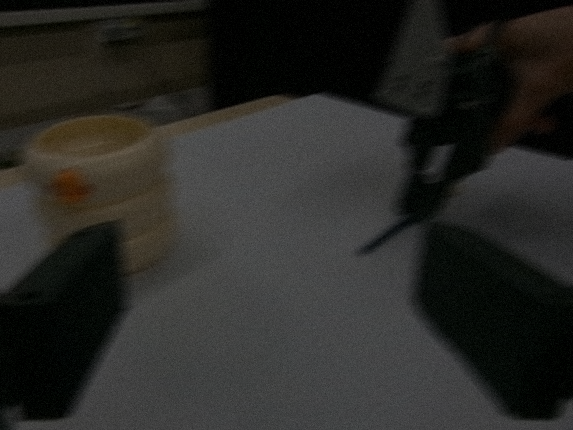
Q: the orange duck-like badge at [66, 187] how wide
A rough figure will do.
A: ~22 mm
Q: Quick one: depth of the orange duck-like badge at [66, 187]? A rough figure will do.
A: ~239 mm
